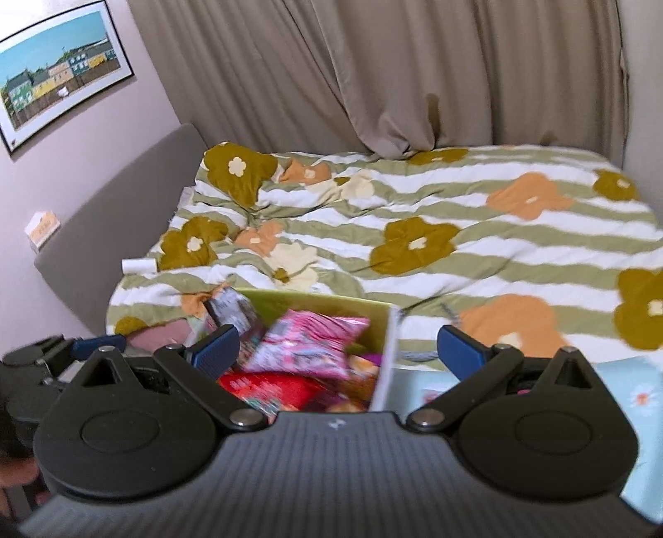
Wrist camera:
**Please estimate how far the white roll near (139,266) lies from the pink packet near (307,344).
a) 0.576 m
b) 0.907 m
c) 0.232 m
d) 0.365 m**
b) 0.907 m

**Any idea how far the red packet near (269,389) is from point (407,342)?
a) 0.424 m
b) 0.198 m
c) 0.907 m**
a) 0.424 m

**Can you estimate how far the grey headboard near (124,195) is from point (500,191)?
a) 6.498 m
b) 13.887 m
c) 1.422 m
d) 3.040 m**
c) 1.422 m

**How far into the scene is the white roll near (139,266), counting from the camera?
a) 0.920 m
b) 1.446 m**
a) 0.920 m

**Which would the camera see as farther away: the red packet near (269,389) or the grey headboard near (124,195)?
a) the grey headboard
b) the red packet**
a) the grey headboard

**Calculate the distance from point (553,323) to the box near (385,364).
a) 0.345 m
b) 0.684 m
c) 0.485 m**
c) 0.485 m

**Please determine how far apart point (258,462) and point (471,400) are.
a) 0.049 m
b) 0.098 m**
a) 0.049 m

**how much farther is the box near (385,364) compared to point (471,400)
a) 0.221 m
b) 0.434 m**
a) 0.221 m

